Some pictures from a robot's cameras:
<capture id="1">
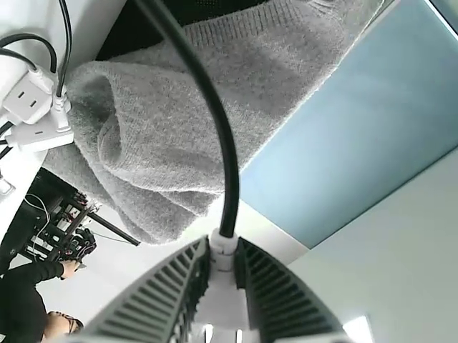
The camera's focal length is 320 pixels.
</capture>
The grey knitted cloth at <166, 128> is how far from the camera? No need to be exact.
25 cm
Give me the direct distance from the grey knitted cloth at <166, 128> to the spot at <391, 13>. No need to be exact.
71 cm
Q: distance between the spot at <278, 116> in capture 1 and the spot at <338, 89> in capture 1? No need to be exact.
61 cm
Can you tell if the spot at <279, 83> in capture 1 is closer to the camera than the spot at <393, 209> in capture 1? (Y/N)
Y
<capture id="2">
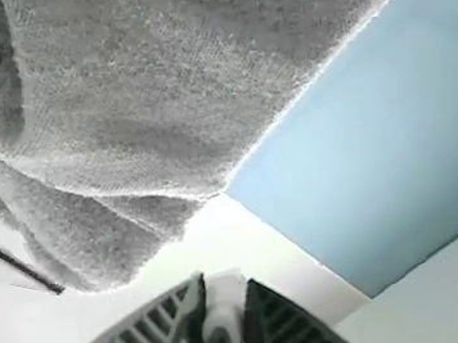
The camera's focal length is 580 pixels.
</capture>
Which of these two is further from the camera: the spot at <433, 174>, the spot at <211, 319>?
the spot at <433, 174>
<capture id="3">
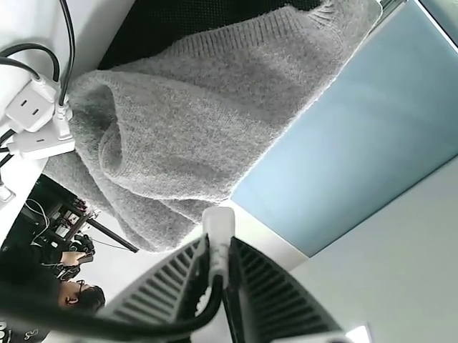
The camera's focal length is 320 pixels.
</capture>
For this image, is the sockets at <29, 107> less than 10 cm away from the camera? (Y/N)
N
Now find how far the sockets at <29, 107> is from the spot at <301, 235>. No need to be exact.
99 cm
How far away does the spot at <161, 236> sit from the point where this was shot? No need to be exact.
33 cm
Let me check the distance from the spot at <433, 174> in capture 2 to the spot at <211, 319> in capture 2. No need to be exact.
93 cm
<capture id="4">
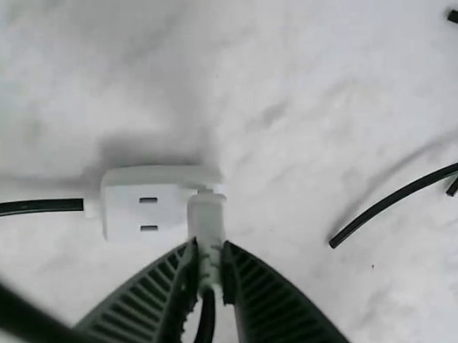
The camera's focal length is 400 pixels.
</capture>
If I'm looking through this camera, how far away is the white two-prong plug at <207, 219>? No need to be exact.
14 cm
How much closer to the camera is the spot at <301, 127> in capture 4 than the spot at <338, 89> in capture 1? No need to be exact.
65 cm
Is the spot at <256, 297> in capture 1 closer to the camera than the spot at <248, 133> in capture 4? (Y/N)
Y
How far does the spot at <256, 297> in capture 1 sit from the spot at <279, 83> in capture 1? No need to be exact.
20 cm
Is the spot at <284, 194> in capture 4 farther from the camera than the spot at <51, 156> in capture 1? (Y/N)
N
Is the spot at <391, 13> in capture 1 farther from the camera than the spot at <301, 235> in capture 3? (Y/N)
N
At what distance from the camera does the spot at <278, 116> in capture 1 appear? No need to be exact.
29 cm
